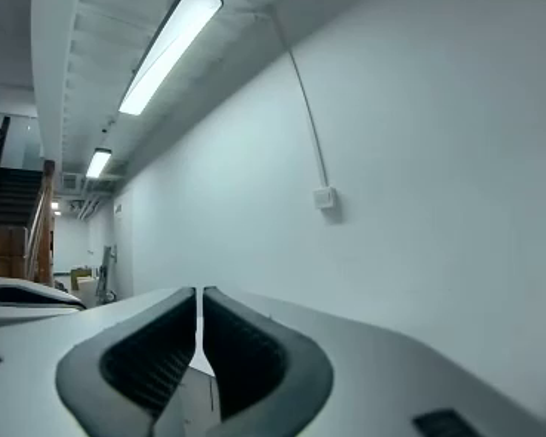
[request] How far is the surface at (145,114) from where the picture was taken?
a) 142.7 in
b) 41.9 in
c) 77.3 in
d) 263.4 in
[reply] c) 77.3 in
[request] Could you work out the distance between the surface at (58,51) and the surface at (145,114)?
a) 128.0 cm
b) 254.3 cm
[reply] a) 128.0 cm
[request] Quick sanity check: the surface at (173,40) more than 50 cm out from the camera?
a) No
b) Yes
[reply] b) Yes
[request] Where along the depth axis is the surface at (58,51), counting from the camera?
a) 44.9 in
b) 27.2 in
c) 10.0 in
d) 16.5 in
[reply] b) 27.2 in
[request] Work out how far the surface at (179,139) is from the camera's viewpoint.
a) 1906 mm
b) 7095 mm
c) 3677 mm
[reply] a) 1906 mm
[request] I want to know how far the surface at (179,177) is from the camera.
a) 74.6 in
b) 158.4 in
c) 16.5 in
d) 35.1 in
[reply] a) 74.6 in
